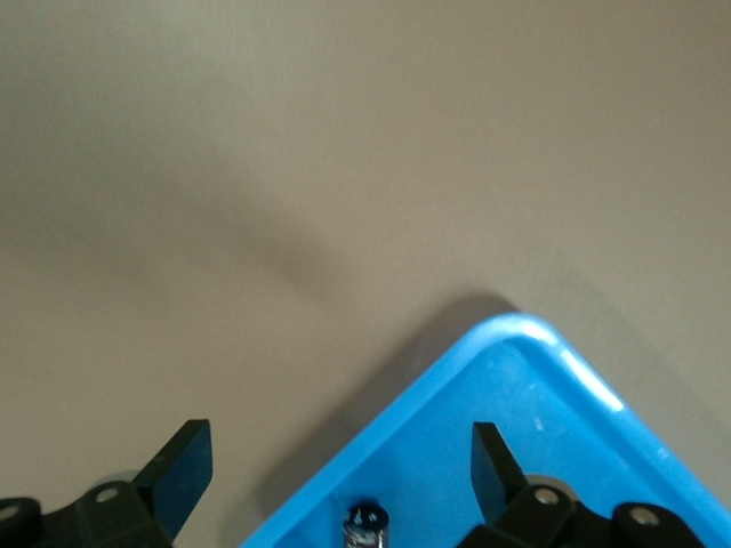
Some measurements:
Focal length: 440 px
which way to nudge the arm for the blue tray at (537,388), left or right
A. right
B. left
A
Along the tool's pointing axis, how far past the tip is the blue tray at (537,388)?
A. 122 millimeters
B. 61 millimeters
A
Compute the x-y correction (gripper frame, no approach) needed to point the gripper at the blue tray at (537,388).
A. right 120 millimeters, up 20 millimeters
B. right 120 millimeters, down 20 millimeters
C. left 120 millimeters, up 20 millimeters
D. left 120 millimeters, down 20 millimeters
B
